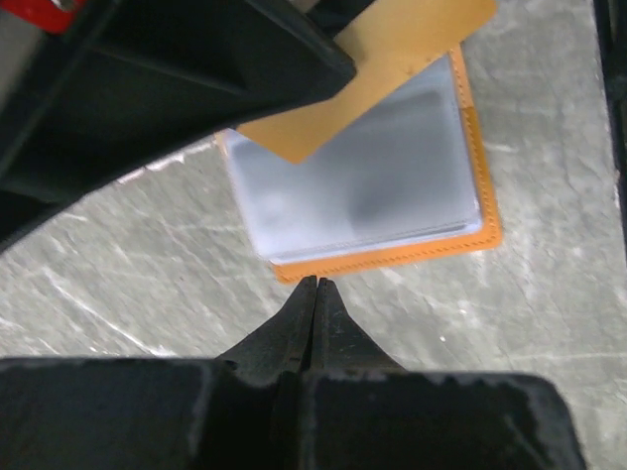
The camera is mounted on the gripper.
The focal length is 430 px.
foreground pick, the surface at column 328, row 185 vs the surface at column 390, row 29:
The surface at column 390, row 29
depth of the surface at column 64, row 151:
9.9 cm
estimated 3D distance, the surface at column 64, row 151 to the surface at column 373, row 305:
14.9 cm
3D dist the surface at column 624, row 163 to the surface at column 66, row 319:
32.9 cm
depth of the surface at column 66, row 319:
29.9 cm
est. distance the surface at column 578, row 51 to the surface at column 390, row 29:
6.4 cm
